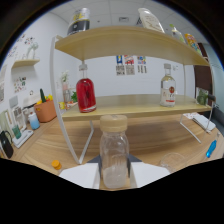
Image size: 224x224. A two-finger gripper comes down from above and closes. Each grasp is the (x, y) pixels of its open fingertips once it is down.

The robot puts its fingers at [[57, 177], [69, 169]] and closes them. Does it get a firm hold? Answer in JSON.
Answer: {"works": true}

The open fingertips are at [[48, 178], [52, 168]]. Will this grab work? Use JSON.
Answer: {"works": false, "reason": "misses"}

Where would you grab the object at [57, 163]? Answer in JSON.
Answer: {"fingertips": [[55, 176], [68, 166]]}

